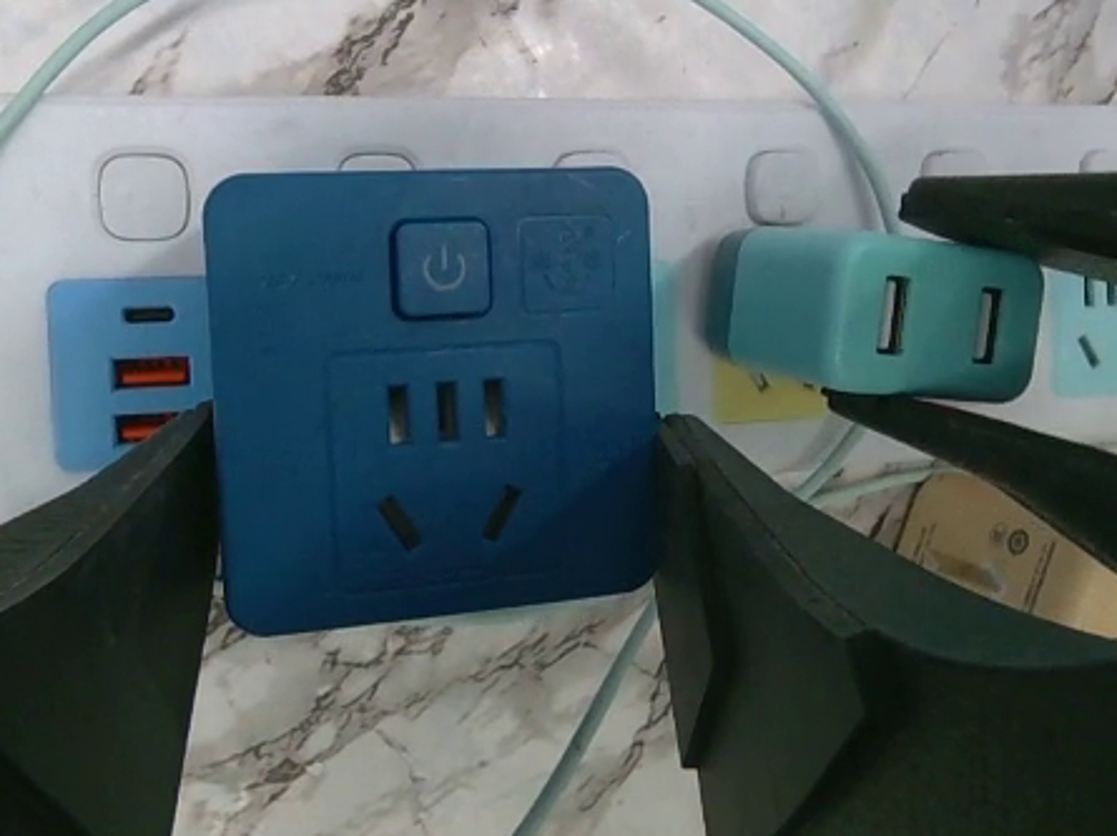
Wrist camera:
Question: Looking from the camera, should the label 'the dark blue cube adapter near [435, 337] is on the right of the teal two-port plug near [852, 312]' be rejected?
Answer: yes

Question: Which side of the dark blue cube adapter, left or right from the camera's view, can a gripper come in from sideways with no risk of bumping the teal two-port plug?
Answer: left

